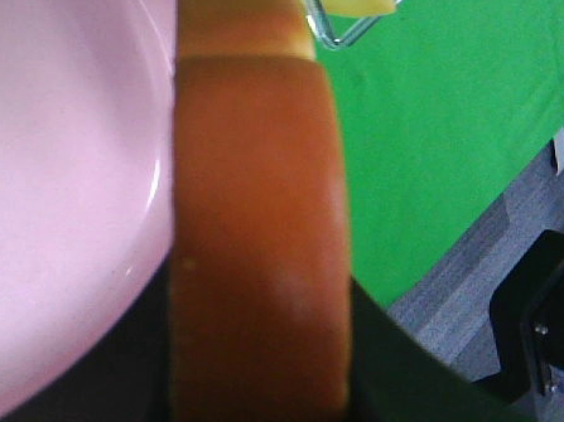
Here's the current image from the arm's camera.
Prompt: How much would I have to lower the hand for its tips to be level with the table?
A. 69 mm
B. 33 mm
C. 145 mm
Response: C

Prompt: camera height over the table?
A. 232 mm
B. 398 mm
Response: A

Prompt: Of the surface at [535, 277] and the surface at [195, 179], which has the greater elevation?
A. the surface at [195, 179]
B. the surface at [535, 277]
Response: A

